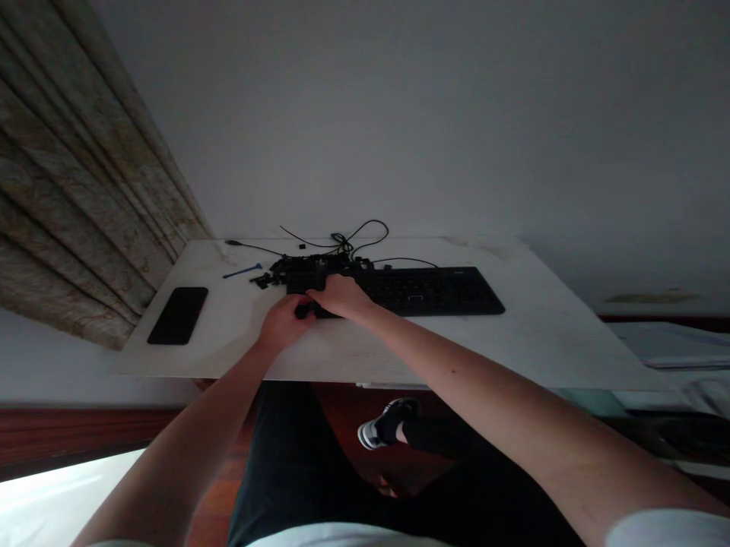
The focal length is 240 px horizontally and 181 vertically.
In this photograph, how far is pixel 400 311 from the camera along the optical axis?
50.0cm

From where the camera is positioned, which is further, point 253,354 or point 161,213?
point 161,213

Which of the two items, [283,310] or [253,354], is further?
[283,310]

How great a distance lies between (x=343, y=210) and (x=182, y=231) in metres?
0.42

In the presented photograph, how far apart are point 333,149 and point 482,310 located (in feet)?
1.92

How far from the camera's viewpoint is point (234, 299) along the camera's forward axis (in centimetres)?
45.1

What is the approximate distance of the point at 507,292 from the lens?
0.58 m

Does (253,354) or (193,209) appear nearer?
(253,354)

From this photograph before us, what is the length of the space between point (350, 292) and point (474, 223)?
487 mm

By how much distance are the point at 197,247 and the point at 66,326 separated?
35.0 cm

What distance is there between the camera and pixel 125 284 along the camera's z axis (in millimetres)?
321

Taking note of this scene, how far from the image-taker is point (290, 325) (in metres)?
0.39

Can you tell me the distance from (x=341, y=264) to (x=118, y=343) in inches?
19.98

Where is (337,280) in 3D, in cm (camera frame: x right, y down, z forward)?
(-4.5, 1.5, 37.8)

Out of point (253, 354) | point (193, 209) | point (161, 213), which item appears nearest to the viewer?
point (253, 354)

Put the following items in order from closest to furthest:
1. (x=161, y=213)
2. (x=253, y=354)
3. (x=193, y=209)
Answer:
(x=253, y=354) < (x=161, y=213) < (x=193, y=209)

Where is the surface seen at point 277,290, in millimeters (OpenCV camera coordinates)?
(-188, 51, 486)

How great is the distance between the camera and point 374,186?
0.63m

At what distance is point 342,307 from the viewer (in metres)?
0.34

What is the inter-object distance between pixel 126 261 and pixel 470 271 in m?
0.69

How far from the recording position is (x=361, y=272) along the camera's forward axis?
56.1cm

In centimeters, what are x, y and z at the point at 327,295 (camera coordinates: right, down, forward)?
(-5.9, 4.5, 36.7)

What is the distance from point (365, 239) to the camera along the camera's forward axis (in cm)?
62.0
